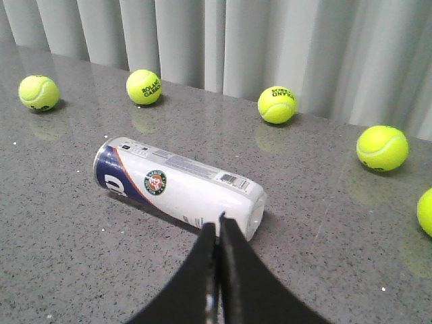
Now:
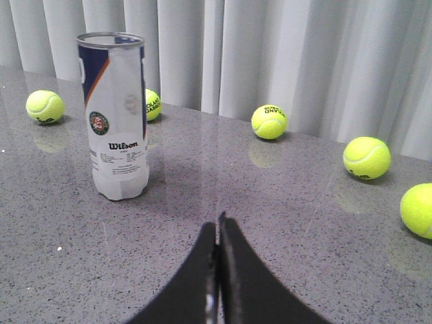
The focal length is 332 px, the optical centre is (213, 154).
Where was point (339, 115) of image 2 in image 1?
[353, 95]
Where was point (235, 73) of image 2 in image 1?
[240, 51]
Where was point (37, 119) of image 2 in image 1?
[31, 107]
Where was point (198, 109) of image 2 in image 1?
[201, 87]
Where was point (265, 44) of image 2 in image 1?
[272, 17]
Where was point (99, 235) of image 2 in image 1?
[100, 246]
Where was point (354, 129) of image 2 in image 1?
[368, 111]
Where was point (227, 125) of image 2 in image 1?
[232, 106]
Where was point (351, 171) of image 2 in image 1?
[364, 162]
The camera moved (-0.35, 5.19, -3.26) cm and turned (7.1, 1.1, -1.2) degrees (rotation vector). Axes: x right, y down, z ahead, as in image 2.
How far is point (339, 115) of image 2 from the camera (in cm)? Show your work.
Same point in image 1: (353, 95)
Lens distortion: small
Without the rotation = (353, 95) rotated by (-7.1, -1.1, 1.2) degrees = (344, 140)
Shift in y = 140 − 115 = 25 px
Pixels from centre = 140 − 154 = -14 px
Depth = (focal length × move down − pixels from centre × move ahead) / shift = (332 × 5.19 − (-14) × (-3.26)) / 25 = (1723.08 − 45.64) / 25 = 1677.44 / 25 = 67.1 cm
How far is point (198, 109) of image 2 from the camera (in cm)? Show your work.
Same point in image 1: (201, 87)
Lens distortion: small
Without the rotation = (201, 87) rotated by (-7.1, -1.1, 1.2) degrees = (196, 129)
Shift in y = 129 − 109 = 20 px
Pixels from centre = 129 − 154 = -25 px
Depth = (focal length × move down − pixels from centre × move ahead) / shift = (332 × 5.19 − (-25) × (-3.26)) / 20 = (1723.08 − 81.5) / 20 = 1641.58 / 20 = 82.1 cm
